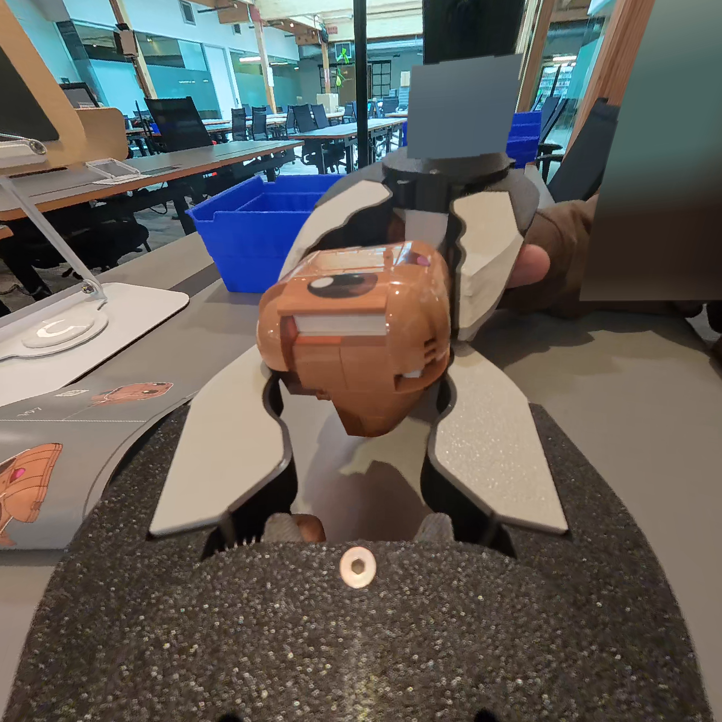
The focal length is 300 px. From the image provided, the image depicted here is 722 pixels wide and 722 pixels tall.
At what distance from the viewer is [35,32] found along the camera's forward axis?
4.621 meters

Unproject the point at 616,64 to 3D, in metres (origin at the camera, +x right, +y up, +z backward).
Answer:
(0.973, 1.132, -1.155)

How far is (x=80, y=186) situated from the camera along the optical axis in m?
1.378

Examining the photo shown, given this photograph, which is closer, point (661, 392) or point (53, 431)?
point (53, 431)

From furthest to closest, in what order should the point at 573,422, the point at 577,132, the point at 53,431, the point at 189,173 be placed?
the point at 189,173 → the point at 577,132 → the point at 573,422 → the point at 53,431

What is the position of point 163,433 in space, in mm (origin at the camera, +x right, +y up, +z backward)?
(-52, -19, -79)

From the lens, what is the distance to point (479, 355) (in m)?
0.110

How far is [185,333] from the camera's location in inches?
13.08

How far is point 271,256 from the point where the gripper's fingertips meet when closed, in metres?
0.258

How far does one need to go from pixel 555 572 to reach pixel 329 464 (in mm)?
168

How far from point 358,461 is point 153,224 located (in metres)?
4.376

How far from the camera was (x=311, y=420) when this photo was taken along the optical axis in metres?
0.237

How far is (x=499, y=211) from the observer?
0.139 m

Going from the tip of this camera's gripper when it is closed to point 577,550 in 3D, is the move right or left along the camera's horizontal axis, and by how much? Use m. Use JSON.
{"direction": "right", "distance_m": 0.041}

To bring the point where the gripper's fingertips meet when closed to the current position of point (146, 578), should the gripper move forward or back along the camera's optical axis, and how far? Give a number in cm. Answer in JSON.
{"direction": "back", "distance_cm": 9.2}

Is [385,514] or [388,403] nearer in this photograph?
[388,403]

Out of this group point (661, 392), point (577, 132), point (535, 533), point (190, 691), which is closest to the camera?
point (190, 691)

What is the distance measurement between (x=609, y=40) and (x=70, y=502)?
6.514 ft

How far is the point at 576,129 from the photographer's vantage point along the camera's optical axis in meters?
1.286

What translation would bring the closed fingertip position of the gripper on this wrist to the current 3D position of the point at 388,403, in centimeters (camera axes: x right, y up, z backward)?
(1.0, -2.4, 4.3)

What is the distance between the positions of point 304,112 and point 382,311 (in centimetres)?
522.9

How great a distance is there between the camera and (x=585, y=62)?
423.0 centimetres

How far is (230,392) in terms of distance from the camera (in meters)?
0.093

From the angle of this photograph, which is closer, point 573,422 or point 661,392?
point 573,422

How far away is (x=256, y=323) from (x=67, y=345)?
18.3 centimetres

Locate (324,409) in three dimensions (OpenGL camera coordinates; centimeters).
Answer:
(-3.0, -3.9, -24.5)

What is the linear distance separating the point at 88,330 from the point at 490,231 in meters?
0.400
